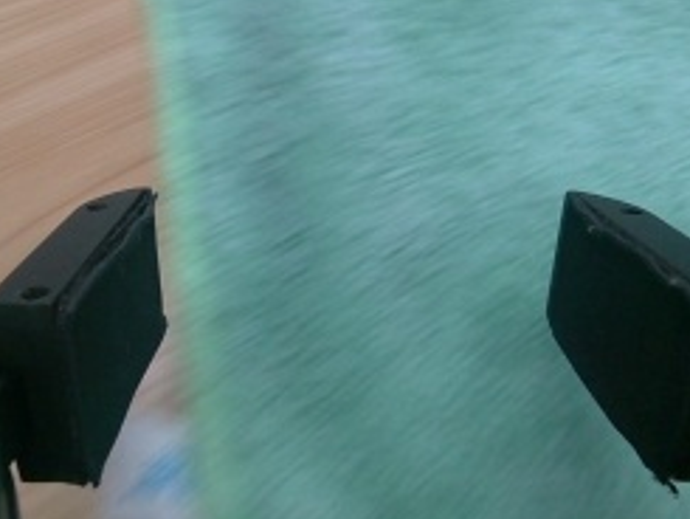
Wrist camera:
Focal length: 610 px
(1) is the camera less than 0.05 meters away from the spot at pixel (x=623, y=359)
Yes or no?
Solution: No.
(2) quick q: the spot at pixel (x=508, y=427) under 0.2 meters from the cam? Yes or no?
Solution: Yes.
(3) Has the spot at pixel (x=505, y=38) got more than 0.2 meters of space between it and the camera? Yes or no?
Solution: No.
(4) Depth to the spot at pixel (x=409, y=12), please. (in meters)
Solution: ~0.144 meters.
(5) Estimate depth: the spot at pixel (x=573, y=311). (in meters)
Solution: ~0.097 meters.
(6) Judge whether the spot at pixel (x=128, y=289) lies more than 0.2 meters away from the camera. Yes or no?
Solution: No.
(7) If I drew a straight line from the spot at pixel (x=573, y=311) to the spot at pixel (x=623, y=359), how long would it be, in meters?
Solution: ~0.013 meters.
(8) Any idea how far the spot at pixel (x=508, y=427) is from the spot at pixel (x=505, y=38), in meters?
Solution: ~0.086 meters.
